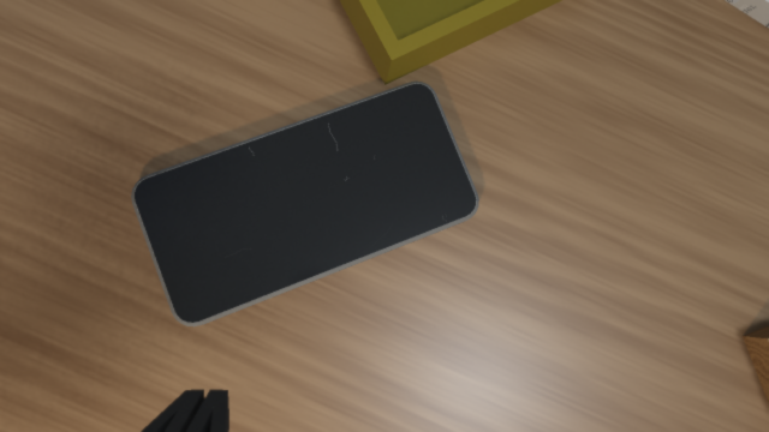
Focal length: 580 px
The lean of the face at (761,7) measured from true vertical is 0 deg.
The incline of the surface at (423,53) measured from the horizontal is 90 deg.
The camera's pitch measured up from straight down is 9 deg.
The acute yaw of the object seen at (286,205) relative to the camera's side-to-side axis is 22 deg.
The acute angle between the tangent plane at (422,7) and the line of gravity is 90 deg.
